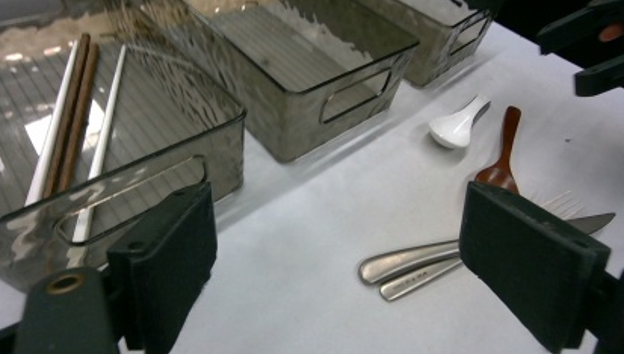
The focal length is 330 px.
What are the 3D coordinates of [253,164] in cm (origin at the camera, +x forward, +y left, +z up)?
(27.8, 5.0, 1.1)

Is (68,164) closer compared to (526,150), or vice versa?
(68,164)

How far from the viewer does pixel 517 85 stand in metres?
0.419

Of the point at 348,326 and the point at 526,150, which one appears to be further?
the point at 526,150

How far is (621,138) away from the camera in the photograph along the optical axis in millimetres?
382

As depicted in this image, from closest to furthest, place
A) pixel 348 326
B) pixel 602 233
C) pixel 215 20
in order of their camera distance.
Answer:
pixel 348 326, pixel 602 233, pixel 215 20

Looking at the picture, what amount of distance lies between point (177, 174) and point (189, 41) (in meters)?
0.135

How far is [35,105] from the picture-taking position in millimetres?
280

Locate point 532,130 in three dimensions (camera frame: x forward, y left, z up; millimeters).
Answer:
(365, -248, 52)

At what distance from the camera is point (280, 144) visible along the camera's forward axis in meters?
0.266

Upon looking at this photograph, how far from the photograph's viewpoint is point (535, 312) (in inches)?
2.84

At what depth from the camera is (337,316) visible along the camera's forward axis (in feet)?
0.696

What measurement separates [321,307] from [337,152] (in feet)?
0.460

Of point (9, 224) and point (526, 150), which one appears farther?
point (526, 150)

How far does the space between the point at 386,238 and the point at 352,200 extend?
0.041 metres

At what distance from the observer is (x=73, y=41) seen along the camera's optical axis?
337 millimetres

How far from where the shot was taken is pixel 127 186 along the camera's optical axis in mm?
174

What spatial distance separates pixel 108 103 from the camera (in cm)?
28.6

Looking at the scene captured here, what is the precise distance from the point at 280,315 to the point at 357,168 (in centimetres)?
14.1

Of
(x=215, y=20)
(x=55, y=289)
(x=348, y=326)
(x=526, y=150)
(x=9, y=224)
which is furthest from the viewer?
(x=215, y=20)

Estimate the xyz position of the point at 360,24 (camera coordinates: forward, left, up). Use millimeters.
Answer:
(334, -50, 155)

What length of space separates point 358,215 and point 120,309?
0.212 m

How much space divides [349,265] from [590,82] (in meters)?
0.225
